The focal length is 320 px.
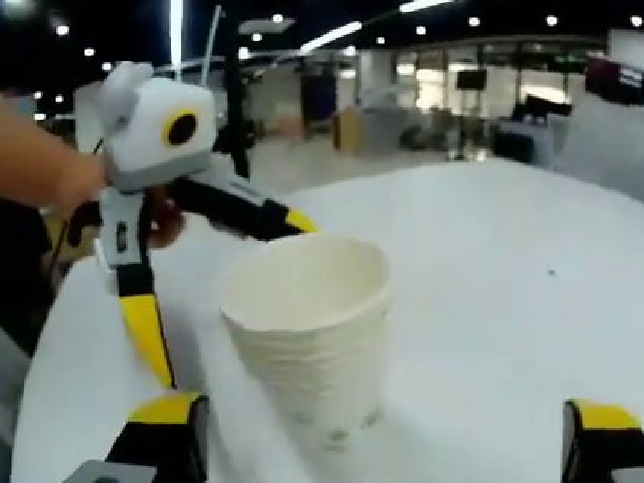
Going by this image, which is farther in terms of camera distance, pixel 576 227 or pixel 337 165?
pixel 337 165

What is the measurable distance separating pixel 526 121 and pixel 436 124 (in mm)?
1509

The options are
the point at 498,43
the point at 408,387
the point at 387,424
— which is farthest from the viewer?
the point at 498,43

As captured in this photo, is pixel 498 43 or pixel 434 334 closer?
pixel 434 334

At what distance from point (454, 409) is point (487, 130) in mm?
5347

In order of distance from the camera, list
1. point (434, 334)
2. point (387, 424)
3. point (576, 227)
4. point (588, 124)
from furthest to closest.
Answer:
point (588, 124) > point (576, 227) > point (434, 334) > point (387, 424)

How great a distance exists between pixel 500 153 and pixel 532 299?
4451 millimetres

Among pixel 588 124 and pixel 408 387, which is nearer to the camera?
pixel 408 387

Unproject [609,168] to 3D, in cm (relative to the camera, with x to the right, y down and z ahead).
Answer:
(78.0, -22.5, 61.3)

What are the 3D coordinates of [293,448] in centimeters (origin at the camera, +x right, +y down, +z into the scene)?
(-2.3, 12.5, 16.7)

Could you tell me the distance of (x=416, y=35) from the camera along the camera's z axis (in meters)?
4.403

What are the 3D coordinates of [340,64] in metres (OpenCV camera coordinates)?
(0.195, -3.049, 4.977)

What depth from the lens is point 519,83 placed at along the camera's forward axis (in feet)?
13.192

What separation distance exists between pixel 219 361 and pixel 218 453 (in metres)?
0.088

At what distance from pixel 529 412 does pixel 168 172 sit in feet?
0.954

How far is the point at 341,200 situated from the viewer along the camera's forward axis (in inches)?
23.71

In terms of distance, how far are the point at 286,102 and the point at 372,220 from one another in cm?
562.4

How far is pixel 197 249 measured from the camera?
1.525 ft

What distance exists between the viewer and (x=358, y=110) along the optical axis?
4.912m

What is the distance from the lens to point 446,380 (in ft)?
0.655

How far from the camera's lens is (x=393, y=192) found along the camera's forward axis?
24.37 inches

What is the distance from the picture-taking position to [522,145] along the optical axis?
3.458 meters

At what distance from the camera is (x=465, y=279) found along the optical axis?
31.5 cm
